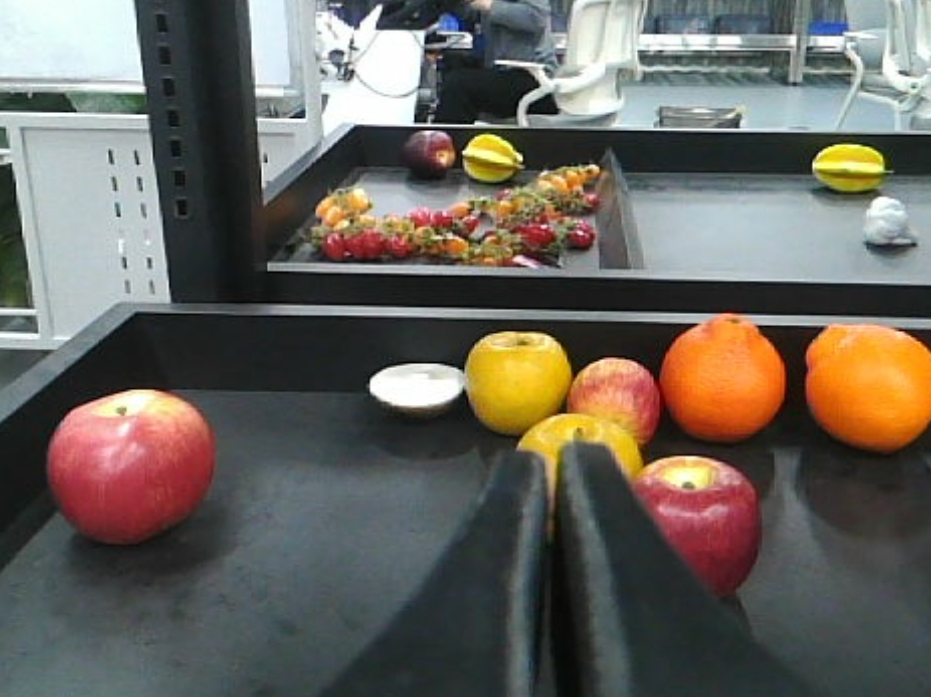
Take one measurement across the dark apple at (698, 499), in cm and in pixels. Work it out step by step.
Physical size: about 7.8 cm
Edge pixels: (662, 458), (753, 562)
Size in pixels = sqrt((753 - 662)^2 + (562 - 458)^2) = 138 px
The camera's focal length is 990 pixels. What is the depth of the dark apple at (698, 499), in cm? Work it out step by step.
Distance = focal length * physical size / size in pixels = 990 * 7.8 / 138 = 56.0 cm
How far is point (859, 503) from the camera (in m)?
0.692
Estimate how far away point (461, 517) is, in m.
0.667
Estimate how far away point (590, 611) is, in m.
0.082
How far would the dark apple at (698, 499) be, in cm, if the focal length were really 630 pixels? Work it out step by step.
Distance = focal length * physical size / size in pixels = 630 * 7.8 / 138 = 35.6 cm
